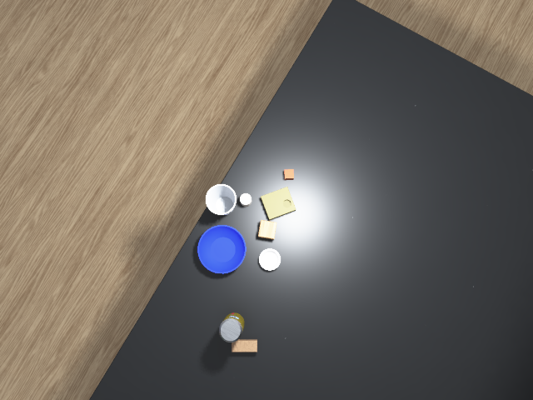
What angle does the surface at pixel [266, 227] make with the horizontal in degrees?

approximately 0°

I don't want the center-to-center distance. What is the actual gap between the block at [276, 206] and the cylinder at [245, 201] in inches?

approximately 1.0 inches

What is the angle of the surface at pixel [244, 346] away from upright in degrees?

approximately 90°

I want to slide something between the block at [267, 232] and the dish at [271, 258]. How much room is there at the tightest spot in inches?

approximately 1.0 inches

